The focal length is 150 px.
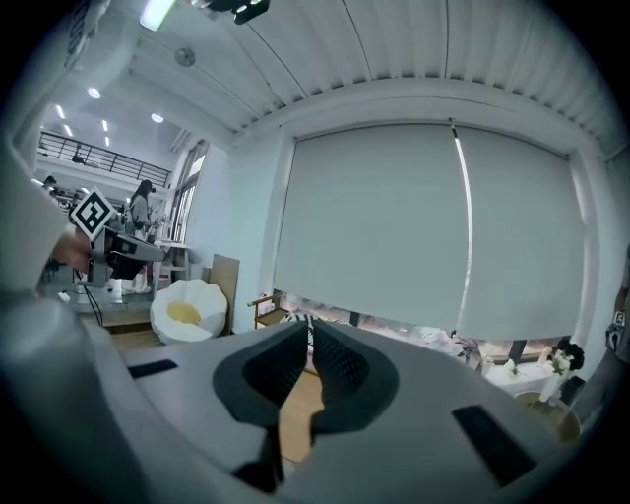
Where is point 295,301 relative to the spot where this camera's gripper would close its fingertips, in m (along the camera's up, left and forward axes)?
(-0.496, 0.171, 1.443)

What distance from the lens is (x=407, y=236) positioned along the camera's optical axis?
3.344ft

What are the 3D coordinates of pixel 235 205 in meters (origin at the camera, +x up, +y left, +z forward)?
(0.573, 0.962, 1.710)

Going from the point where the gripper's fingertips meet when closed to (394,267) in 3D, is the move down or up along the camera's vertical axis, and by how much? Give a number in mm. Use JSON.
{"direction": "down", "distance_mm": 73}

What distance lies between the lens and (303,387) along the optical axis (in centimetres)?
64.9

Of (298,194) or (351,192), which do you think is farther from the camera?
(298,194)

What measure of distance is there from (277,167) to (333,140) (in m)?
0.676

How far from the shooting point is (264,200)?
1474 millimetres

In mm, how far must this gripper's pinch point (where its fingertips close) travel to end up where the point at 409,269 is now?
1157

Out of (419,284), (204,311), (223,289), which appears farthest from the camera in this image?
(223,289)

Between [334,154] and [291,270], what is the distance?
1.268 meters

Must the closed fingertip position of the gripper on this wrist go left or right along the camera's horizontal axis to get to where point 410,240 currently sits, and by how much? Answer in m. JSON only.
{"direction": "right", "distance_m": 0.752}

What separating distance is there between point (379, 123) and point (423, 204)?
948 mm

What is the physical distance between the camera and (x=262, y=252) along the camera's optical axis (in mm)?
1440

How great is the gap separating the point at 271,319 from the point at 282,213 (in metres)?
1.090

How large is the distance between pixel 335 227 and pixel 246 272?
1025 millimetres

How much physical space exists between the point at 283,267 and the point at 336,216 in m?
0.750

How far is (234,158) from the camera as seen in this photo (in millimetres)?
1877

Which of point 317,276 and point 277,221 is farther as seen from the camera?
point 277,221

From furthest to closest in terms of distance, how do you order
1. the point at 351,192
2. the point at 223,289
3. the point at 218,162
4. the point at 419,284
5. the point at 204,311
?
1. the point at 218,162
2. the point at 223,289
3. the point at 204,311
4. the point at 351,192
5. the point at 419,284

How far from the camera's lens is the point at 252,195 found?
1.570 metres

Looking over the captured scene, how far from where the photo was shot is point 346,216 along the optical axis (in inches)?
49.62

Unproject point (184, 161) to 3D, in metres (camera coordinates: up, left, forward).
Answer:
(3.273, 4.698, 3.973)

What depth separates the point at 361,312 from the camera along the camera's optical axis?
44.61 inches

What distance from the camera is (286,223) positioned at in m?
1.559

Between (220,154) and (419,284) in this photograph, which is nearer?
(419,284)

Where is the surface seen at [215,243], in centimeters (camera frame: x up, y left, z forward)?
(10.1, 136.6, 187.6)
